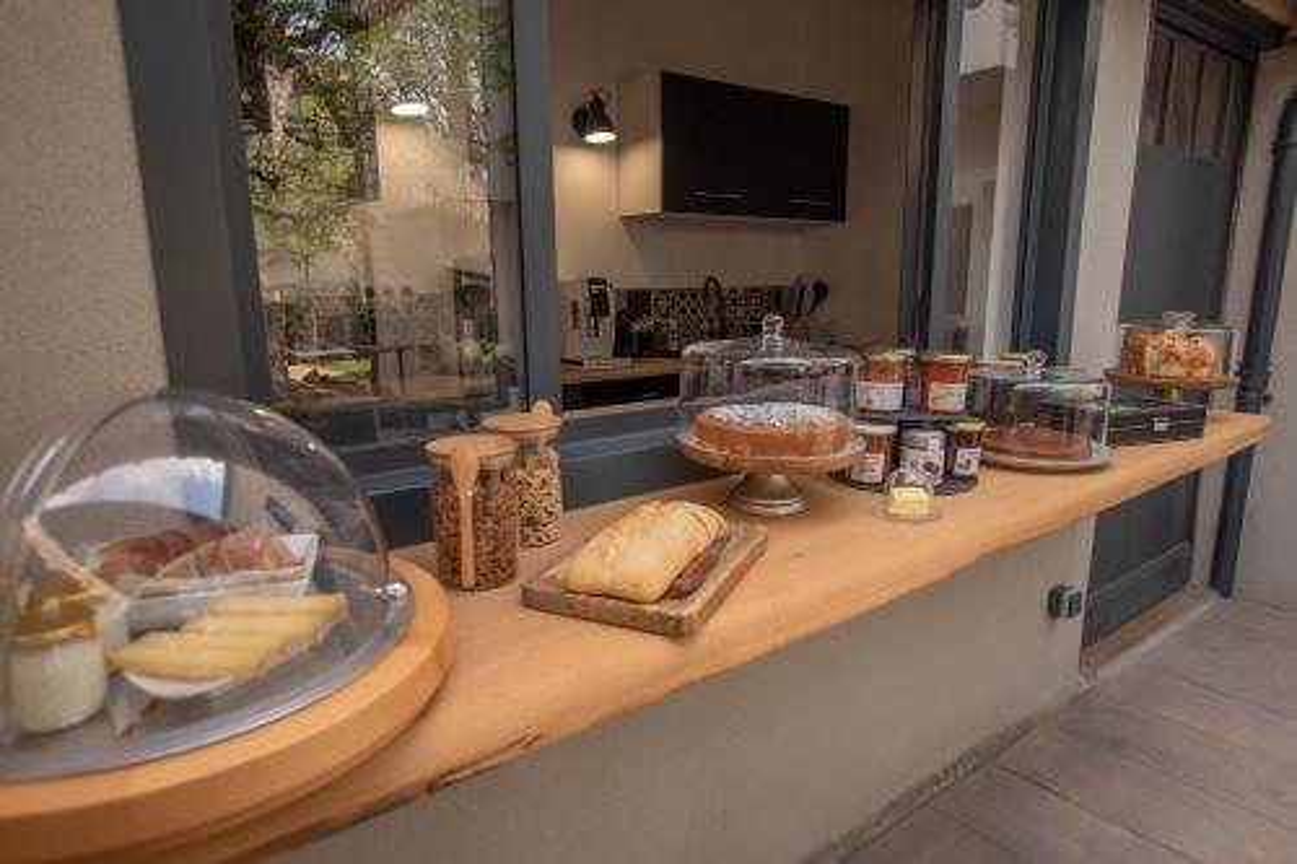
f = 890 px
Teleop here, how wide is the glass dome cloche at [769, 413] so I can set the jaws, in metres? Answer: approx. 0.29 m
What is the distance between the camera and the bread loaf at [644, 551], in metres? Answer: approx. 1.06 m
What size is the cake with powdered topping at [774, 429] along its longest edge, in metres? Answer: approx. 0.24 m
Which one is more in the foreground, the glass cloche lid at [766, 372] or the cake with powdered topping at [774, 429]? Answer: the cake with powdered topping
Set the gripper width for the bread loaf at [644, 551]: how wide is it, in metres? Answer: approx. 0.11 m
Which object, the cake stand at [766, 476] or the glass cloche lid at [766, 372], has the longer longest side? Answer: the glass cloche lid
